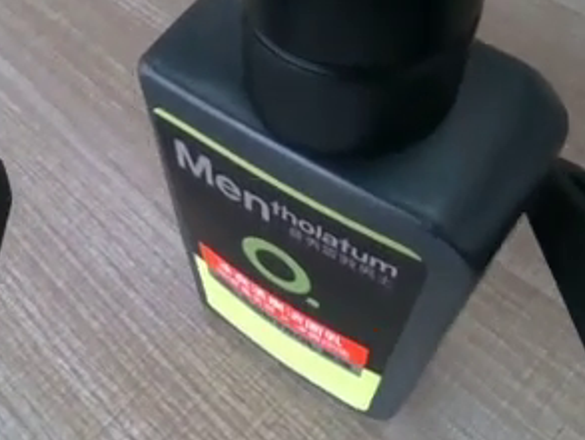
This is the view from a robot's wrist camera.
So how far away from us is the bottle at x=350, y=195 in this picture? Roughly is fine. Reply in plain English. Answer: Approximately 10 centimetres.
Pixel x=374, y=257 — depth? Roughly is fine. Reply in plain English. Answer: Its depth is about 11 centimetres.
Which lies at the greater depth: pixel x=20, y=229 or pixel x=62, y=435? Reply in plain English. Answer: Pixel x=20, y=229 is more distant.
Which is closest to the camera between pixel x=326, y=57 and pixel x=288, y=261? Reply in plain English. Answer: Pixel x=326, y=57 is in front.
How far away does pixel x=210, y=357 sit from the point where this was shot? Roughly is fine. Reply in plain English. Answer: Close to 18 centimetres.
How far is pixel x=566, y=237 from where the picture was taken? Roughly is fine. Reply in plain English. Answer: I'd say 11 centimetres.
Kindly provide the distance between pixel x=326, y=57 and pixel x=566, y=237. Roughly is fine. Reply in plain English. Answer: The distance is about 6 centimetres.
